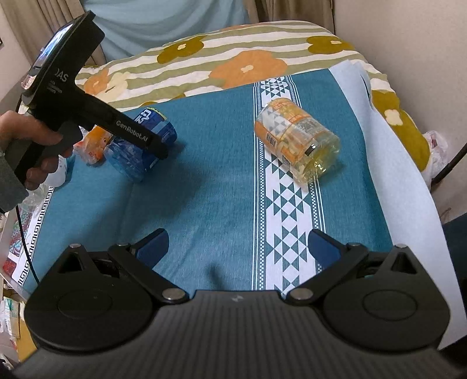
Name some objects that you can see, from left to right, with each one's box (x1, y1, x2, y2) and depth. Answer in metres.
teal patterned tablecloth: [33, 69, 392, 294], 0.223 m
orange plastic package: [74, 126, 113, 165], 0.296 m
floral striped bedspread: [76, 21, 430, 171], 0.800 m
light blue curtain: [81, 0, 249, 61], 1.172 m
beige curtain: [244, 0, 334, 33], 0.990 m
clear orange-labeled plastic jar: [254, 98, 341, 183], 0.184 m

